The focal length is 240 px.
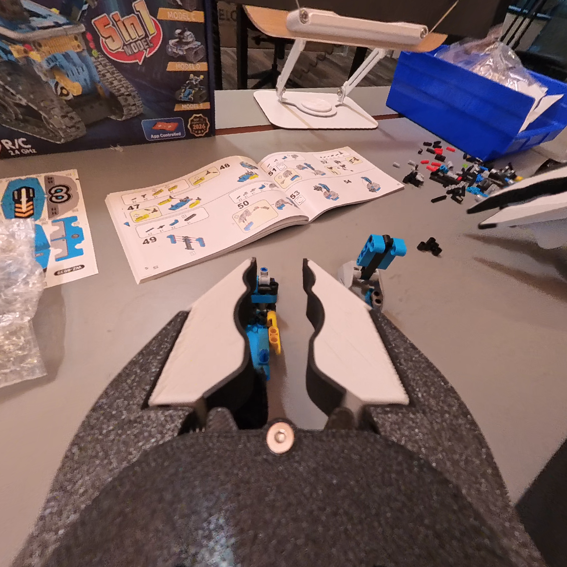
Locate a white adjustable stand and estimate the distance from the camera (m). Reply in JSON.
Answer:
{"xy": [316, 113], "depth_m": 0.455}

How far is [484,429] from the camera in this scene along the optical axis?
17.5 cm

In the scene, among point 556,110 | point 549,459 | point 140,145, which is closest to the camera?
point 549,459

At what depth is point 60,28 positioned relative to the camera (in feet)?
0.716

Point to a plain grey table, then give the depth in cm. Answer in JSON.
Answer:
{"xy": [460, 353], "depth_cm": 20.9}

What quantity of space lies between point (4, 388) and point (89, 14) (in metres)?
0.322

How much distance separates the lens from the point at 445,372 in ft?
0.644

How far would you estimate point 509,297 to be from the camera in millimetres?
255

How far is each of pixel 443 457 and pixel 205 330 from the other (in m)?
0.073

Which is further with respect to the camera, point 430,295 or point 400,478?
point 430,295

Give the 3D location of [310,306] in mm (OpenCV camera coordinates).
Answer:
(12, 10, 108)

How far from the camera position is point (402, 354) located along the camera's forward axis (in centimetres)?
7.6

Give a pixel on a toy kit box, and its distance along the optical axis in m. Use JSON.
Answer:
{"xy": [101, 70], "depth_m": 0.252}

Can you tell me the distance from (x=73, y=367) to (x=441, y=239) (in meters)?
0.383

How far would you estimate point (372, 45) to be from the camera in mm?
347

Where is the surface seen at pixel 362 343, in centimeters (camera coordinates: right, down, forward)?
(2.6, 2.0, 7.9)

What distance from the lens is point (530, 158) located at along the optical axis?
485mm

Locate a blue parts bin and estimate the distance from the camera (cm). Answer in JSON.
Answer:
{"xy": [466, 101], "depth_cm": 42.4}

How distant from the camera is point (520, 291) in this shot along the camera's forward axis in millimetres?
262

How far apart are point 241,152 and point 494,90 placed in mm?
424

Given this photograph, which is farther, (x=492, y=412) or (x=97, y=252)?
(x=97, y=252)
